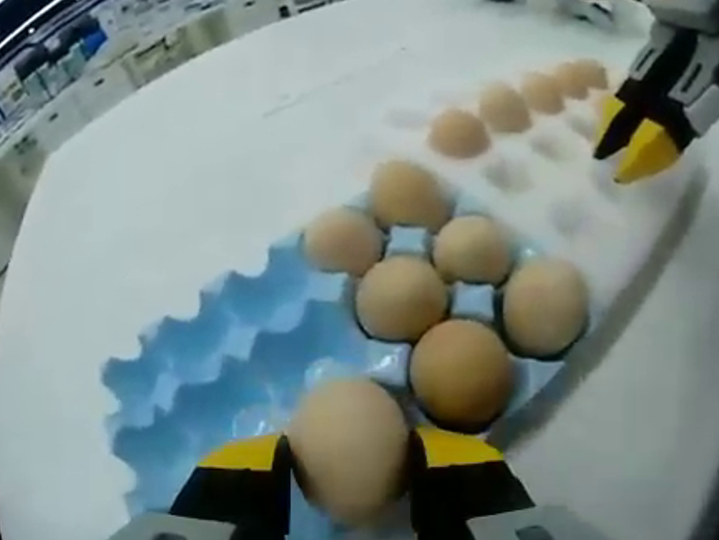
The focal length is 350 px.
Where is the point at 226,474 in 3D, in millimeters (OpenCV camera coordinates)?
(-34, 54, 77)

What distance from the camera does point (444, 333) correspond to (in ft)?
0.423

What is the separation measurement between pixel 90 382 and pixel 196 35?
2.937 m

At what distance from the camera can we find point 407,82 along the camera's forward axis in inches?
14.85

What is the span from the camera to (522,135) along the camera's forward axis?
22.8 cm

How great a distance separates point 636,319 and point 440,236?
13.3 cm

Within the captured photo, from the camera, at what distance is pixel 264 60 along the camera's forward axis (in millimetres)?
553

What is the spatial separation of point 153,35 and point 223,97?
2.440 metres

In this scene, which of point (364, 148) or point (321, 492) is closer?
point (321, 492)

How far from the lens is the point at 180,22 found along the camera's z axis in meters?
1.968

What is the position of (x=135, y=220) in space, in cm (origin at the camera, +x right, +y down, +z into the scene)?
(-23.3, -5.2, 31.2)

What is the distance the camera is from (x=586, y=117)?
23.3 centimetres

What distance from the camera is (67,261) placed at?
0.989 feet

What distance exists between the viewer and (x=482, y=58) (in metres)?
0.402

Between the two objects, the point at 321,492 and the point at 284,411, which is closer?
the point at 321,492

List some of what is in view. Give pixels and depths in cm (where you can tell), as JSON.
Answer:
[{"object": "blue egg tray", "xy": [198, 363]}, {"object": "brown egg", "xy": [347, 446], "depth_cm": 9.0}]

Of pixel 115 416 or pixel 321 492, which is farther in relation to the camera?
pixel 115 416

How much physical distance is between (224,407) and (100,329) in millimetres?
170
